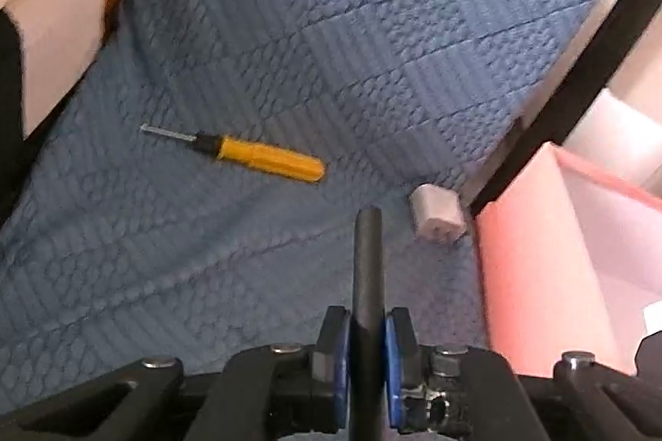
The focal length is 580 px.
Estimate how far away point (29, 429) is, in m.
0.066
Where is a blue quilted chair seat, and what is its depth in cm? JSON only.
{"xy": [185, 257], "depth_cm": 38.4}
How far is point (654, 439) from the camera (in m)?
0.064
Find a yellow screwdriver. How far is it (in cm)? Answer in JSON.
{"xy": [258, 154], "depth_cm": 47.8}
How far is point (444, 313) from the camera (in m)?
0.468
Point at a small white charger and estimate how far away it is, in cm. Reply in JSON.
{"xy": [435, 215], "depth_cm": 51.9}
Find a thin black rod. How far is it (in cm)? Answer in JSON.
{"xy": [370, 274], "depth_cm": 14.8}
